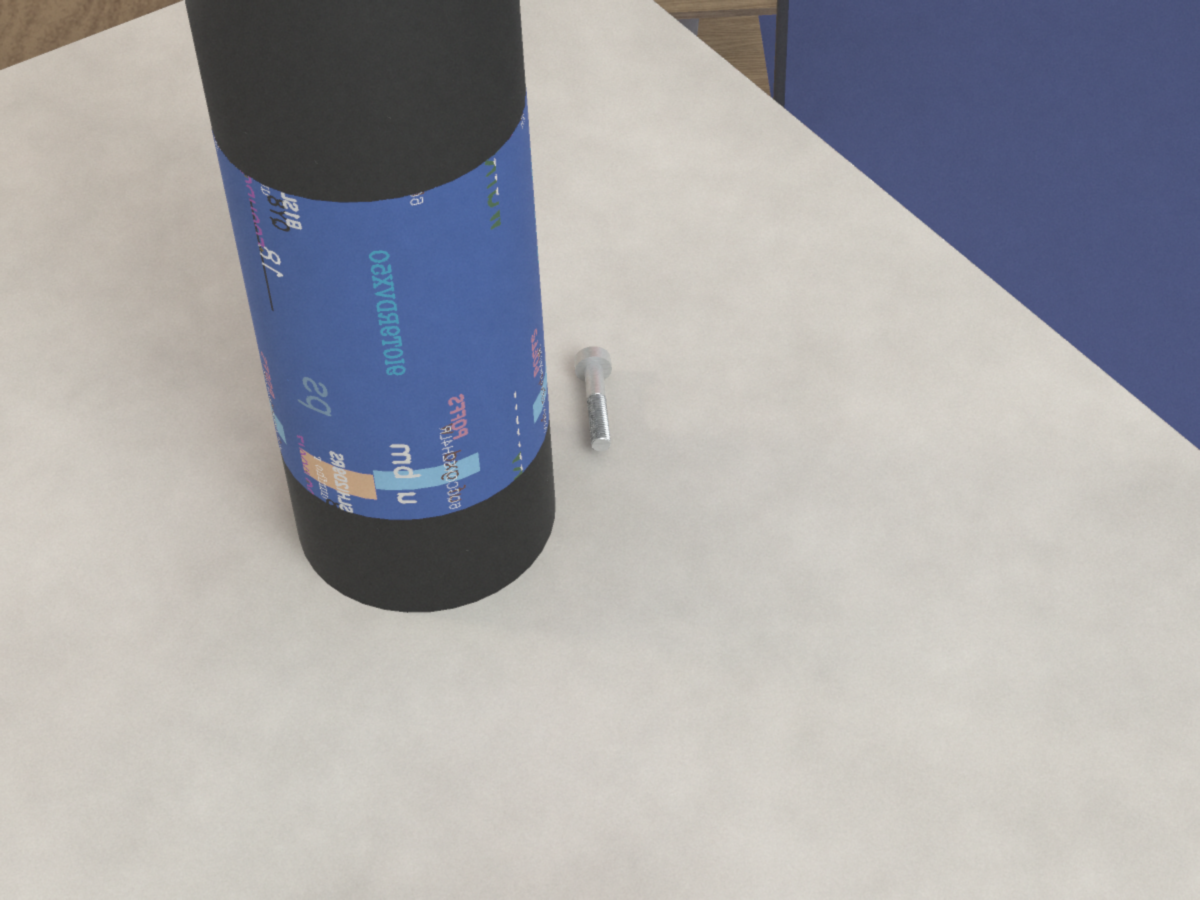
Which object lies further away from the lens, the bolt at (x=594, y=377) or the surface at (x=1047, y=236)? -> the surface at (x=1047, y=236)
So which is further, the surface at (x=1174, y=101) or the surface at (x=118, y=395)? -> the surface at (x=1174, y=101)
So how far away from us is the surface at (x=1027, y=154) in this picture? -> 200.8 centimeters
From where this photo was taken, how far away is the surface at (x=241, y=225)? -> 49.7 centimeters
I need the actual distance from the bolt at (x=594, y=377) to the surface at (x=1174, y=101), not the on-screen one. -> 157.5 centimeters
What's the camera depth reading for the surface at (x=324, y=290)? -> 49.2 centimeters
